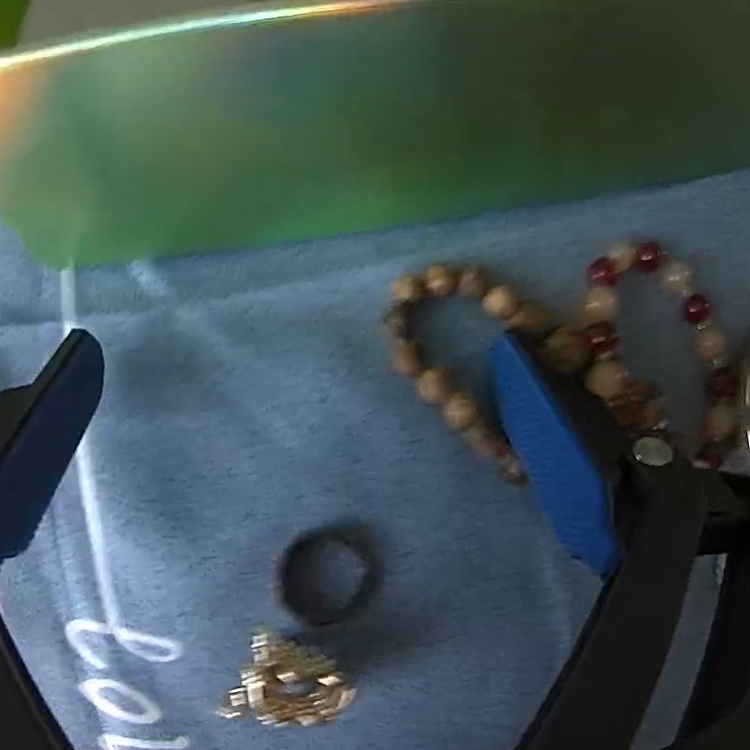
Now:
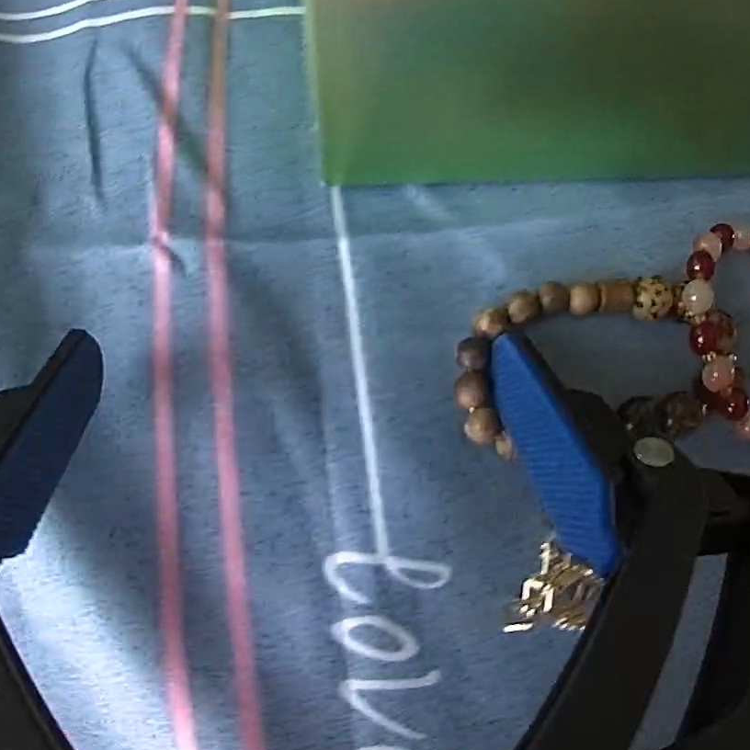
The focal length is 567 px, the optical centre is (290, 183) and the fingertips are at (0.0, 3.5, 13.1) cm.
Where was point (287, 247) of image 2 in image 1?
[23, 331]
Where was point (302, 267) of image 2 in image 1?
[35, 350]
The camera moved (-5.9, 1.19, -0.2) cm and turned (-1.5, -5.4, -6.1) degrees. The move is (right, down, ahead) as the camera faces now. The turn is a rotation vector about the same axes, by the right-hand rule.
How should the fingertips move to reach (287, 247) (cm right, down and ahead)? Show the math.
Same point in image 1: (23, 331)
Lens distortion: too large to triangulate
Estimated depth ≈ 13.8 cm
Right of the camera = (x - centre x) × depth / focal length = (287 - 290) × 13.8 / 567 = -0.1 cm
Down from the camera = (y - centre y) × depth / focal length = (247 - 183) × 13.8 / 567 = 1.6 cm
Offset = (right, down, depth) - fingertips = (-0.1, 1.6, 13.8) - (0.0, 3.5, 13.1) = (-0.1, -1.9, 0.7) cm
Between the fingers? maybe
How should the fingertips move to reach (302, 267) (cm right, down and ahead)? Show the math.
Same point in image 1: (35, 350)
Lens distortion: too large to triangulate
Estimated depth ≈ 13.6 cm
Right of the camera = (x - centre x) × depth / focal length = (302 - 290) × 13.6 / 567 = 0.3 cm
Down from the camera = (y - centre y) × depth / focal length = (267 - 183) × 13.6 / 567 = 2.0 cm
Offset = (right, down, depth) - fingertips = (0.3, 2.0, 13.6) - (0.0, 3.5, 13.1) = (0.3, -1.5, 0.5) cm
Between the fingers? maybe
